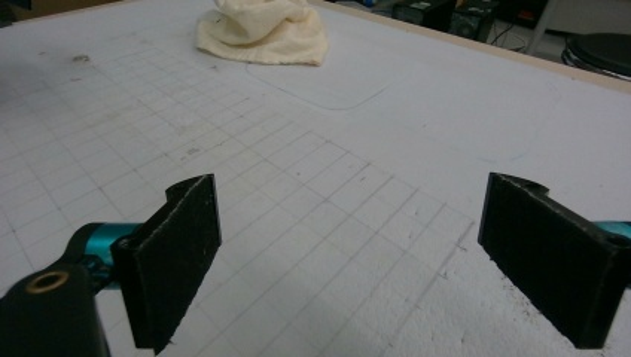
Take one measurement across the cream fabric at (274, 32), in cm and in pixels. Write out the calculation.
Actual size: about 15.4 cm
Edges: (197, 32), (325, 32)
Apparent size = 325 - 197 = 128 px
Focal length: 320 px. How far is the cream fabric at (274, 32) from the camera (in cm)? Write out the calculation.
Depth = focal length * actual size / apparent size = 320 * 15.4 / 128 = 38.5 cm
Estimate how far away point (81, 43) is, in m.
0.39
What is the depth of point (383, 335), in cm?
14.6
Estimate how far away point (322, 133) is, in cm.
26.0
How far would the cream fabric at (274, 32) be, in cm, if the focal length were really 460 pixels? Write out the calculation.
Depth = focal length * actual size / apparent size = 460 * 15.4 / 128 = 55.3 cm
